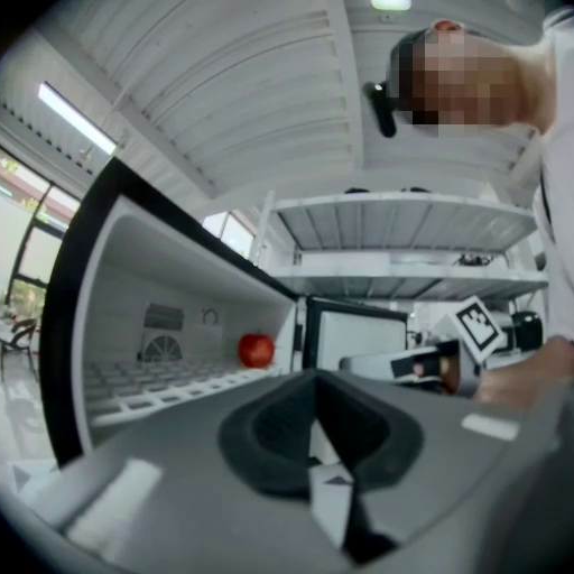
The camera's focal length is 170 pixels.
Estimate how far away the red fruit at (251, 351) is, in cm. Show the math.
True size ≈ 7.1 cm
Endpoints: (238, 351), (274, 351)
Size in the image = 274 - 238 = 36 px
Depth = focal length * true size / size in the image = 170 * 7.1 / 36 = 33.5 cm
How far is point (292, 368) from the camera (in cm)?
37.6
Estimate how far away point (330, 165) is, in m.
1.549
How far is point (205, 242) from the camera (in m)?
0.151
